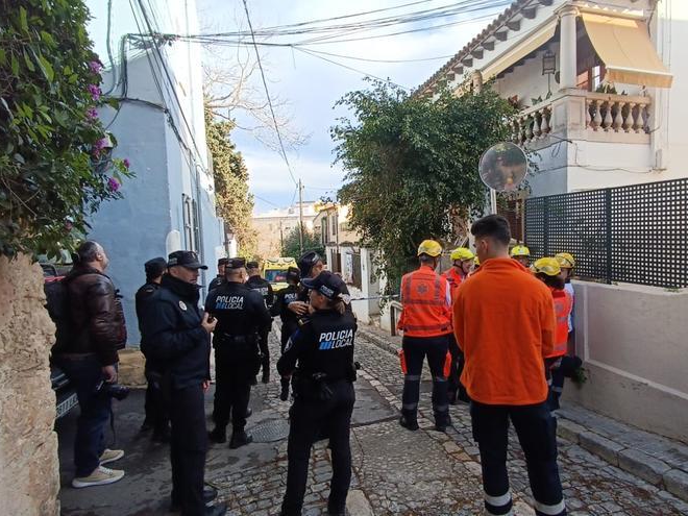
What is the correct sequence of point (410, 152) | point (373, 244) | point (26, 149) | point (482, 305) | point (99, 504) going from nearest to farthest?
1. point (26, 149)
2. point (482, 305)
3. point (99, 504)
4. point (410, 152)
5. point (373, 244)

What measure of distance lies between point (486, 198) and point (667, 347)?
16.3ft

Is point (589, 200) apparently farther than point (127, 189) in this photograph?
No

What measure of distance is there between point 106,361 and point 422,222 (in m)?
6.01

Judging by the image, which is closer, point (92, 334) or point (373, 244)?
point (92, 334)

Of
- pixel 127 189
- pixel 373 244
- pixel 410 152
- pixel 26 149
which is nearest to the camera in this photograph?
pixel 26 149

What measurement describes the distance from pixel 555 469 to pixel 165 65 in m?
7.77

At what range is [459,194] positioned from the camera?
8.61 m

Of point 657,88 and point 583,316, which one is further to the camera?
point 657,88

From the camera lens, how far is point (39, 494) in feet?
9.96

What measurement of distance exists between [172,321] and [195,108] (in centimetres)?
1014

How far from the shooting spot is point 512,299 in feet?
9.21

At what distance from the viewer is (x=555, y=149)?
320 inches

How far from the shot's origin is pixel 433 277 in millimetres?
5022

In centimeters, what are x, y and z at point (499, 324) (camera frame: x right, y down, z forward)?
(96, 41, 285)

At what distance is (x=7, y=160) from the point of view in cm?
218

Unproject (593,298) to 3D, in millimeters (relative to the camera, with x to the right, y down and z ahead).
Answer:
(2828, 460, 5151)

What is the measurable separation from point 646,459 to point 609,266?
7.19ft

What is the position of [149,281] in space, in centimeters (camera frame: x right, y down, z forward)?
(-199, 25, 514)

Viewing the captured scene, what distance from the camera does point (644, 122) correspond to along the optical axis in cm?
822

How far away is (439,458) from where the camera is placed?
4192mm

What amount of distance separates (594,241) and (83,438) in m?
5.50

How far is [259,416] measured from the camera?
5.62m
